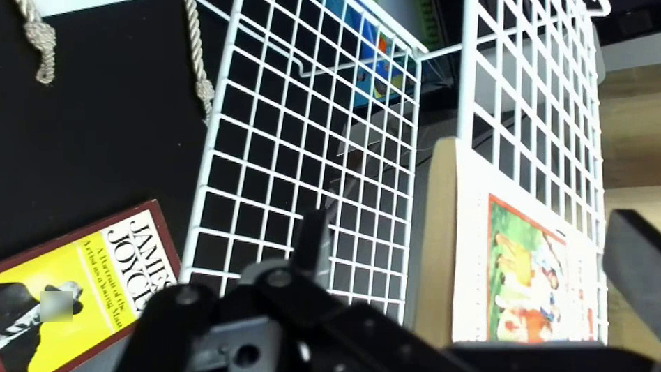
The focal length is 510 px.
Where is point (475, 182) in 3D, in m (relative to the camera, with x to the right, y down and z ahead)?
(0.057, -0.001, 0.198)

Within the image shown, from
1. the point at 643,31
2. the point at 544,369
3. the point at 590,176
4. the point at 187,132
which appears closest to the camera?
the point at 544,369

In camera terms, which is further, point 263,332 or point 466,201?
point 466,201

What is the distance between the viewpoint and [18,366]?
1.366 feet

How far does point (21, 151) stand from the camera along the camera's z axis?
1.440 feet

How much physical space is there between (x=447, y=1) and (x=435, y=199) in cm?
88.4

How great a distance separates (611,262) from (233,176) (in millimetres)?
482

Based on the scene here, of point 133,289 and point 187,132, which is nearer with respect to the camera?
point 133,289

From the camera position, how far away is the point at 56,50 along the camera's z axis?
0.464 meters

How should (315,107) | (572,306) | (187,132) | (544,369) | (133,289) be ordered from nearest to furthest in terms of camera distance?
(544,369) → (572,306) → (133,289) → (187,132) → (315,107)

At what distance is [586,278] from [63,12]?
47.7 cm

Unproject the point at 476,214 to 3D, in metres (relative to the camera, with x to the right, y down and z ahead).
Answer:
(0.057, 0.011, 0.195)

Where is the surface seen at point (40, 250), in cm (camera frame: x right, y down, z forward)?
(-23.4, 5.2, 43.5)

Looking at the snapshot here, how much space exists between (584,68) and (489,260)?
0.943 feet

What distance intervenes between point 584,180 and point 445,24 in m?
0.664

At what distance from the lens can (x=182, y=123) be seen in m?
0.553

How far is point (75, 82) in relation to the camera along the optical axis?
47.5cm

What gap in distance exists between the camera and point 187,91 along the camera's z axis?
560 millimetres

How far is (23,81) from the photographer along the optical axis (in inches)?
17.44

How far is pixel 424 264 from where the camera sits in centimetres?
18.5

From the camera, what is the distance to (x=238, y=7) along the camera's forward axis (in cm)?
38.3

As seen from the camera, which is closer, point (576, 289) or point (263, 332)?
point (263, 332)

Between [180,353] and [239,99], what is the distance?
533 millimetres
